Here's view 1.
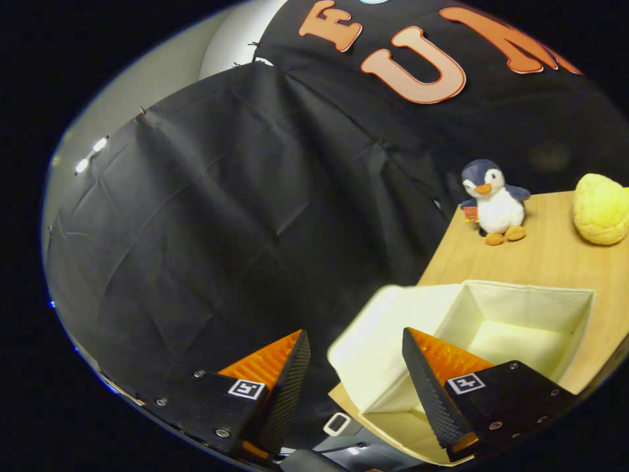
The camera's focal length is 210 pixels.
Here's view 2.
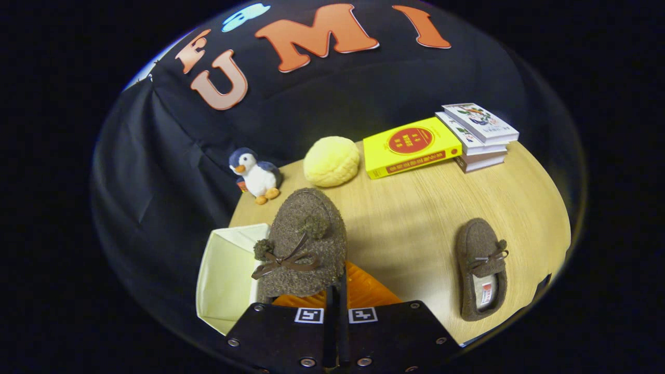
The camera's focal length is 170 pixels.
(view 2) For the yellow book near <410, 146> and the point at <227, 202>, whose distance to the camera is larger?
Seen from the camera, of the yellow book near <410, 146> and the point at <227, 202> the further one is the point at <227, 202>.

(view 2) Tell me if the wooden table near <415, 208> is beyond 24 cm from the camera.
Yes

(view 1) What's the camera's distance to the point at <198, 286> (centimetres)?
From where the picture was taken, the point at <198, 286> is about 57.3 cm away.

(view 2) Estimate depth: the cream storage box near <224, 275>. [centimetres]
The picture puts the cream storage box near <224, 275> at a depth of 28.1 cm.

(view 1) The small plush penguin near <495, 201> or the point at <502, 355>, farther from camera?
Checking the small plush penguin near <495, 201> against the point at <502, 355>, the farther from the camera turns out to be the small plush penguin near <495, 201>.

